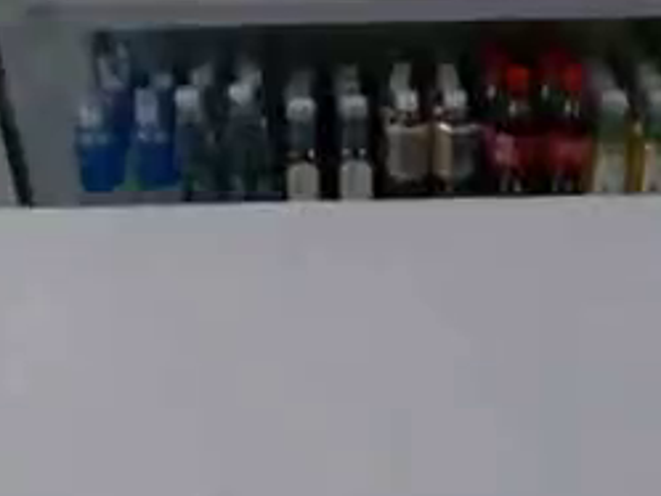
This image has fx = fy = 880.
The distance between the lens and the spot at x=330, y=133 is 49 in.
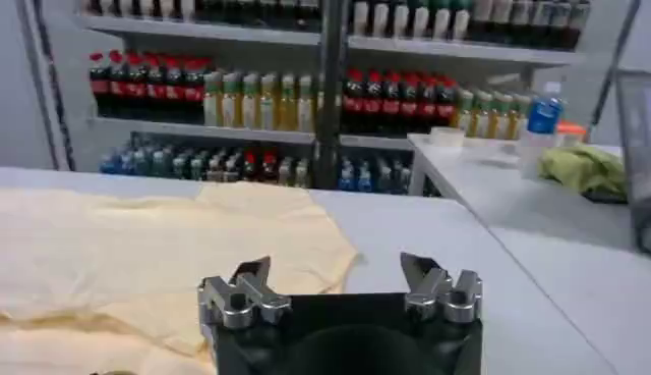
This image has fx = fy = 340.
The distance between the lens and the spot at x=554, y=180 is 30 in.
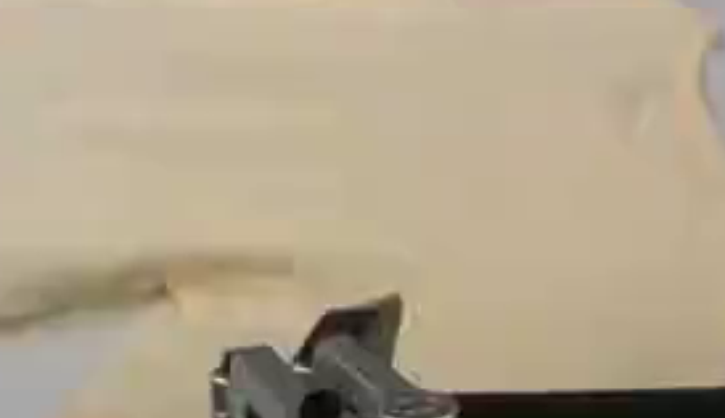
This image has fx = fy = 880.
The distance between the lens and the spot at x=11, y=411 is 11 in.
